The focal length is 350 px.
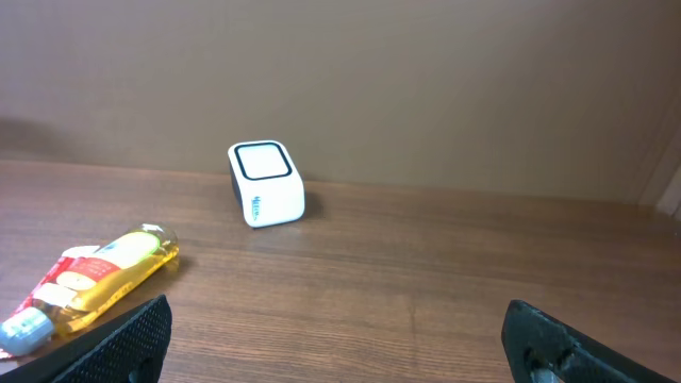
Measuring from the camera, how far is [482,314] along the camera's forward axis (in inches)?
13.85

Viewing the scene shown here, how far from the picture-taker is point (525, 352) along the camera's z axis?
0.276ft

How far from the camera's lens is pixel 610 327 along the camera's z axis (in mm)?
344

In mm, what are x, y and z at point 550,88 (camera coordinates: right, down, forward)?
(330, -157, 530)

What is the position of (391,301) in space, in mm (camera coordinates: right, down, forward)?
(56, 117, 363)

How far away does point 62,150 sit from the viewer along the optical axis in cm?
65.4

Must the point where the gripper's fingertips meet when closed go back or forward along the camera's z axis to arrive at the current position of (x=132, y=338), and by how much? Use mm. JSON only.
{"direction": "back", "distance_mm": 17}

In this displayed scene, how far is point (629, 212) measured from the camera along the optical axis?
0.578m

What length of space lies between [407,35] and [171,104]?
40.8 centimetres

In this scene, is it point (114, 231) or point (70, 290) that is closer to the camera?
point (70, 290)

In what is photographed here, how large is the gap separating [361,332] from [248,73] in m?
0.434

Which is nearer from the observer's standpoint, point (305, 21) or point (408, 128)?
point (305, 21)

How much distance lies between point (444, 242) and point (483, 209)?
0.448 feet

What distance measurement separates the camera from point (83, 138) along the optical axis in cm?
63.8

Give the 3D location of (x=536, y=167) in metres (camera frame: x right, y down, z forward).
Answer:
(0.343, -0.039, 0.590)

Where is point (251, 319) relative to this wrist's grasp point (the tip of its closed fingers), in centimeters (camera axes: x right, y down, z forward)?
(-8.2, 9.0, 23.6)

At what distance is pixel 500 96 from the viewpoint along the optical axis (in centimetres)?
54.2

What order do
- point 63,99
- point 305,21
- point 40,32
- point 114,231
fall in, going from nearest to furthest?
point 114,231
point 305,21
point 40,32
point 63,99

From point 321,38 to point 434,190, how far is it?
12.59 inches

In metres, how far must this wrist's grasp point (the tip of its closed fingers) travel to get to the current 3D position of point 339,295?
0.284

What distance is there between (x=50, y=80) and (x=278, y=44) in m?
0.412

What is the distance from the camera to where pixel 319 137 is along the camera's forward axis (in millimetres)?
600

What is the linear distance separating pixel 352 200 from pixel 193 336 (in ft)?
1.065

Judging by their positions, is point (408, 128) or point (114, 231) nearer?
point (114, 231)

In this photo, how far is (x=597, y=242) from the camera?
0.489 m

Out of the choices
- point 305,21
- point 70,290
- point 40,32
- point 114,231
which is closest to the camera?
point 70,290

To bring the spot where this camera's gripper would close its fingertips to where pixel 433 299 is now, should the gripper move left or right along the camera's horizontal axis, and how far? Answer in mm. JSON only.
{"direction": "right", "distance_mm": 103}
